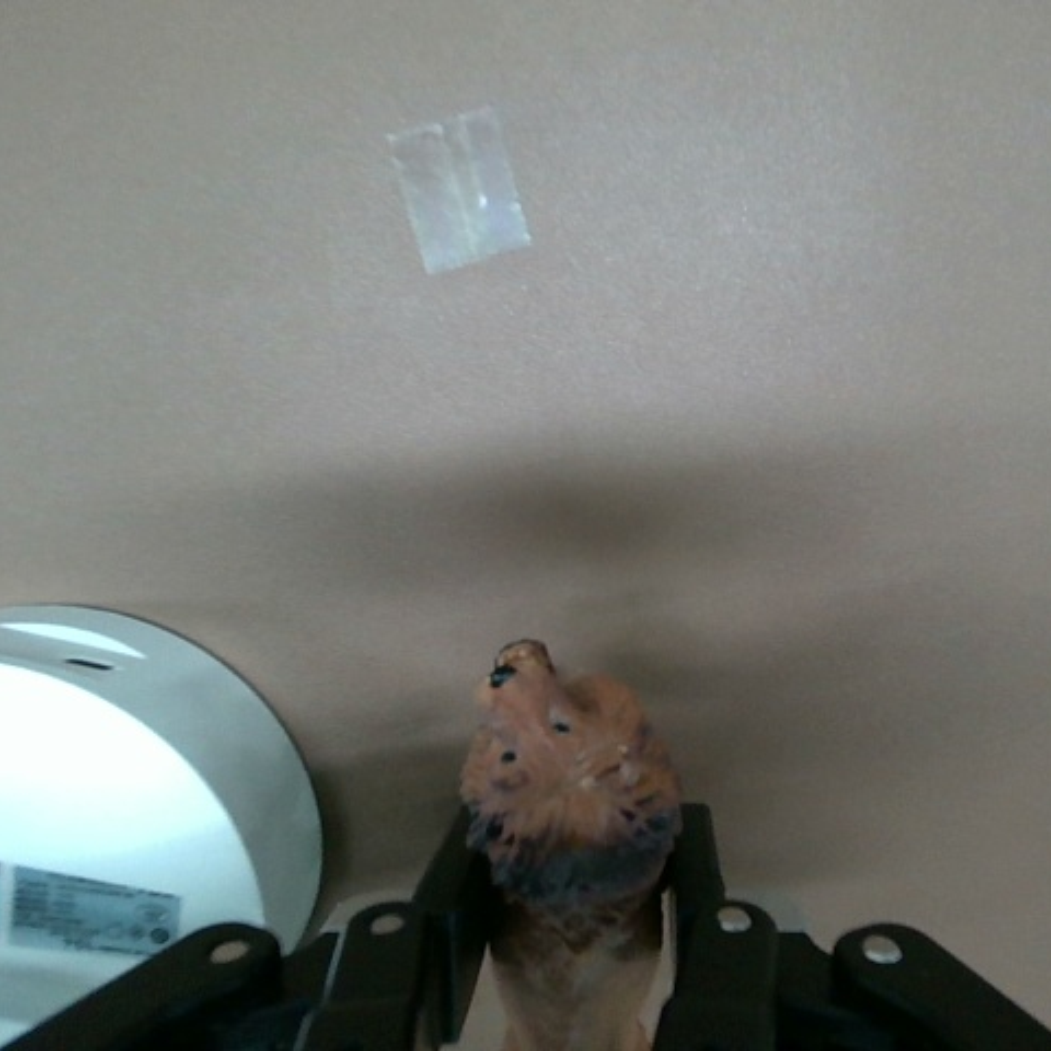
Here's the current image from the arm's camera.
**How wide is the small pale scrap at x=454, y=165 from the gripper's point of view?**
0.023 meters.

